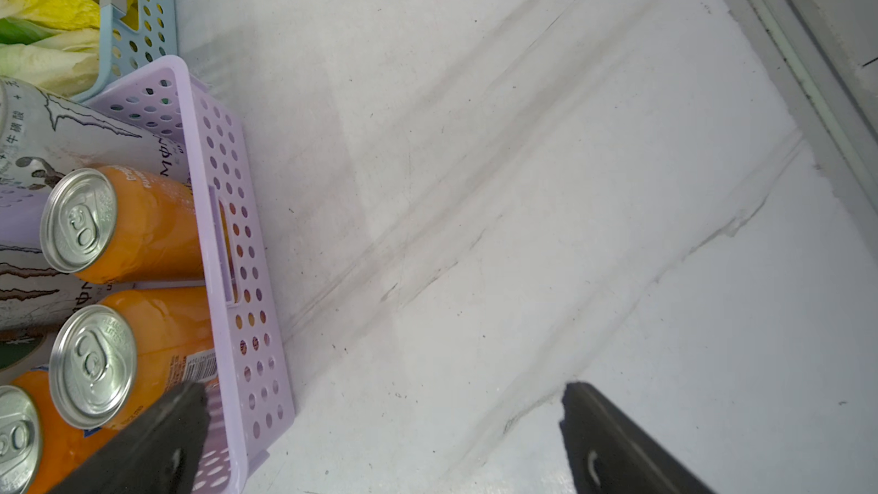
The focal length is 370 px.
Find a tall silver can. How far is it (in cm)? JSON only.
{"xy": [11, 135], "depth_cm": 19.0}
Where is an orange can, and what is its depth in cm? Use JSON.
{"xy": [118, 227], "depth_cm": 19.7}
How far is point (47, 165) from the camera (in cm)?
20.8
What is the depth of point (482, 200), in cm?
26.1
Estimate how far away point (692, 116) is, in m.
0.238
